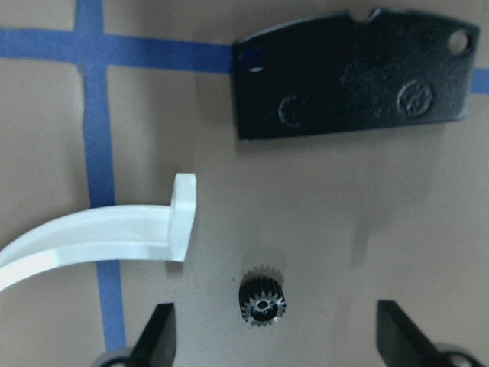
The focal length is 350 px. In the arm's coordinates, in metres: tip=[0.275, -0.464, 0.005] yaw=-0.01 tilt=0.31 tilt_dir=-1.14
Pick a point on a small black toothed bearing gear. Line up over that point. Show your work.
Small black toothed bearing gear: at (262, 301)
Spot straight below the gripper: (270, 300)
Offset right in the picture ≈ -0.004 m
Offset up in the picture ≈ -0.002 m
Picture right, in the arm's axes = (cos(yaw), sin(yaw)) = (cos(-0.01), sin(-0.01)) = (1.000, -0.010)
Picture up, in the arm's axes = (-sin(yaw), cos(yaw)) = (0.010, 1.000)
Move = offset right × picture right + offset up × picture up = -0.004 × (1.000, -0.010) + (-0.002) × (0.010, 1.000) = (-0.004, -0.002) m
New position = tip + move = (0.275, -0.464) + (-0.004, -0.002) = (0.271, -0.466) m
Distance to move = √((-0.004)² + (-0.002)²) = 0.004 m
Lined up to begin with (within 0.02 m)? 0.004 < 0.02, so yes
